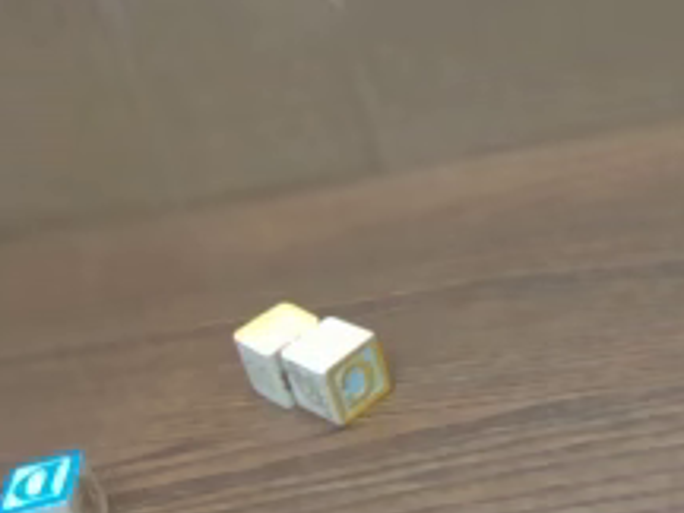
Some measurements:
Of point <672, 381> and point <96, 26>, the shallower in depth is point <672, 381>.
